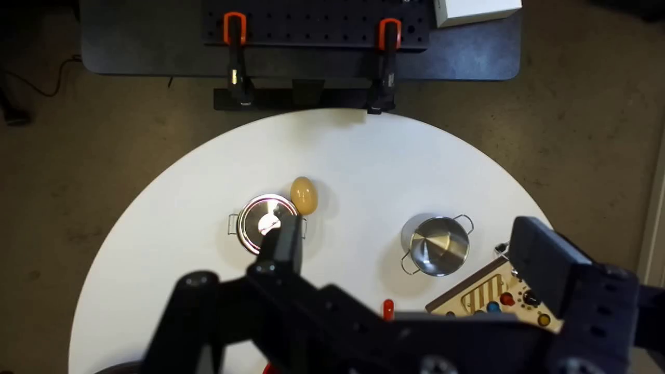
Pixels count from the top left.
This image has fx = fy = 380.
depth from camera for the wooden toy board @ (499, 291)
roughly 65.7 cm
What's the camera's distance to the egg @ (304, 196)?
roughly 60.2 cm
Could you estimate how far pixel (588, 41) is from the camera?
roughly 159.5 cm
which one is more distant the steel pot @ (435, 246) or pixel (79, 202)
pixel (79, 202)
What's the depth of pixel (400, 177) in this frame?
roughly 66.0 cm
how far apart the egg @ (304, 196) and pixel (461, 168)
roughly 28.2 cm
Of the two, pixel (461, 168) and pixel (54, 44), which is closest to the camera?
pixel (461, 168)
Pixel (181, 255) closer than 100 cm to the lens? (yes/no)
yes
